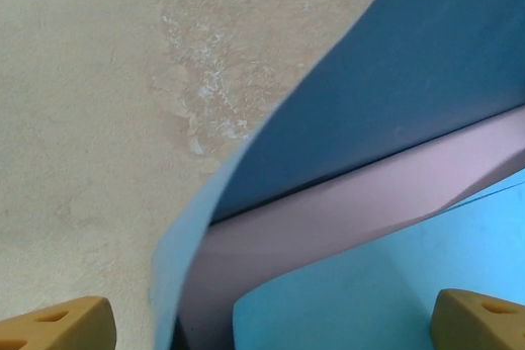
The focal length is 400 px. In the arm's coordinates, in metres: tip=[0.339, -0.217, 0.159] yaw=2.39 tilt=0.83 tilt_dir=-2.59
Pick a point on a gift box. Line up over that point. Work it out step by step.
Gift box: pixel (352, 209)
Going straight down, the gripper lands at: (270, 310)
Gap right in the picture ≈ 0.024 m
Gap up in the picture ≈ 0.026 m
Picture right, in the arm's axes = (cos(yaw), sin(yaw)) = (cos(2.39), sin(2.39)) = (-0.731, 0.683)
Picture up, in the arm's axes = (-sin(yaw), cos(yaw)) = (-0.683, -0.731)
Move = gap right × picture right + gap up × picture up = 0.024 × (-0.731, 0.683) + 0.026 × (-0.683, -0.731) = (-0.035, -0.003) m
Goal = tip + move = (0.339, -0.217) + (-0.035, -0.003) = (0.304, -0.220) m
Distance to move = √((-0.035)² + (-0.003)²) = 0.035 m
Already lined up (within 0.02 m)? 0.035 ≥ 0.02, so no
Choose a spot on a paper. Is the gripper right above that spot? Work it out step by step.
Paper: pixel (433, 78)
Going straight down, the gripper lands at: (270, 310)
Gap right in the picture ≈ 0.031 m
Gap up in the picture ≈ 0.053 m
Picture right, in the arm's axes = (cos(yaw), sin(yaw)) = (cos(2.39), sin(2.39)) = (-0.731, 0.683)
Picture up, in the arm's axes = (-sin(yaw), cos(yaw)) = (-0.683, -0.731)
Move = gap right × picture right + gap up × picture up = 0.031 × (-0.731, 0.683) + 0.053 × (-0.683, -0.731) = (-0.059, -0.018) m
Goal = tip + move = (0.339, -0.217) + (-0.059, -0.018) = (0.280, -0.235) m
Distance to move = √((-0.059)² + (-0.018)²) = 0.062 m
Lined up (within 0.02 m)? 0.062 ≥ 0.02, so no
